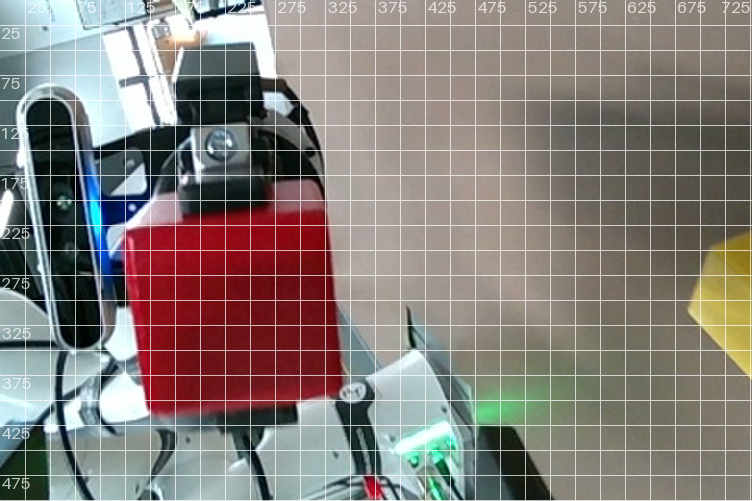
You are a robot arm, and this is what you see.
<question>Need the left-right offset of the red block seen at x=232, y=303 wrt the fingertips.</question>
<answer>1.8 cm left</answer>
